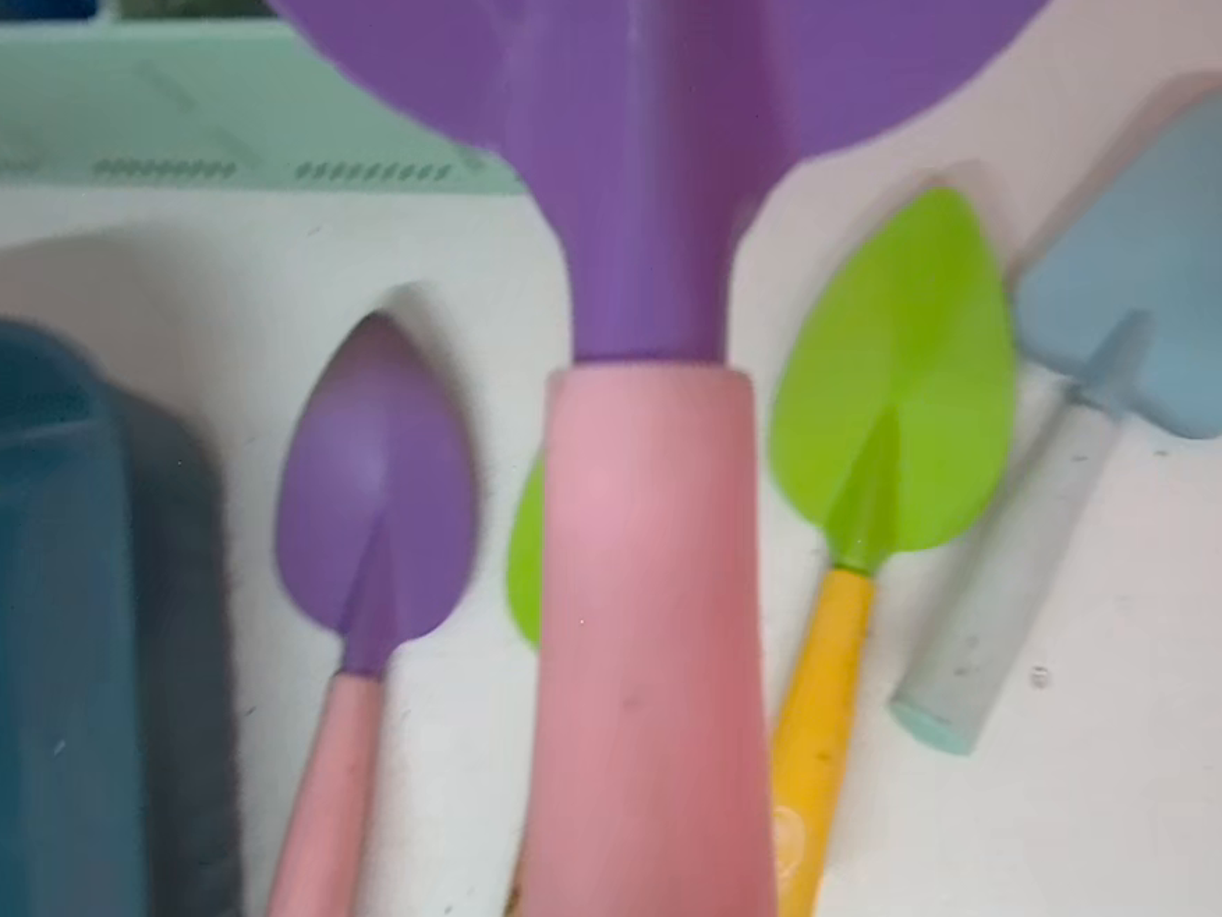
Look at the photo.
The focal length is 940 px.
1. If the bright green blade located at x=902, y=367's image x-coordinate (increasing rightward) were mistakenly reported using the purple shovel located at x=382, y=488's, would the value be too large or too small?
Too small
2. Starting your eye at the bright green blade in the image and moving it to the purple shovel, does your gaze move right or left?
Left
